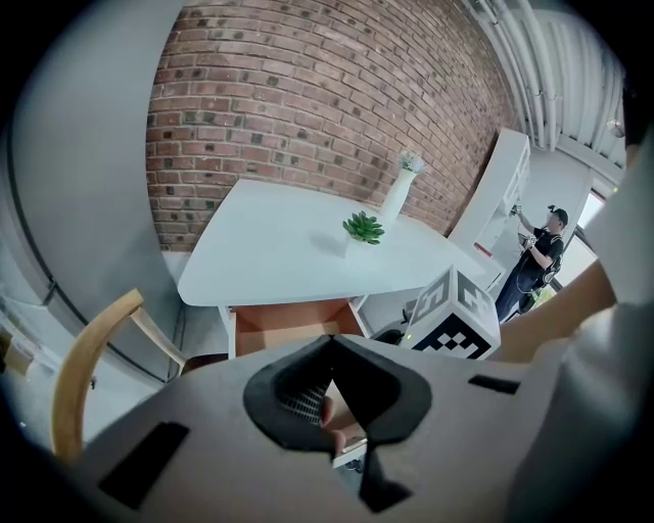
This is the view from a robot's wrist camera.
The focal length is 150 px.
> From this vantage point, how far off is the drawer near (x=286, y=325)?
38.1 cm, roughly.
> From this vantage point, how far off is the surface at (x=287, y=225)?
33.0 cm, roughly.
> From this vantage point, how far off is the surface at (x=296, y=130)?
51.2 cm, roughly.
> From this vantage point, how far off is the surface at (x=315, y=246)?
29.1 cm, roughly.
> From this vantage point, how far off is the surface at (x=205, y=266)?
17.1 cm, roughly.
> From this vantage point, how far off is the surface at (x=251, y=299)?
16.2 cm, roughly.
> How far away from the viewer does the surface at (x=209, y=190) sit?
About 53.1 cm from the camera.
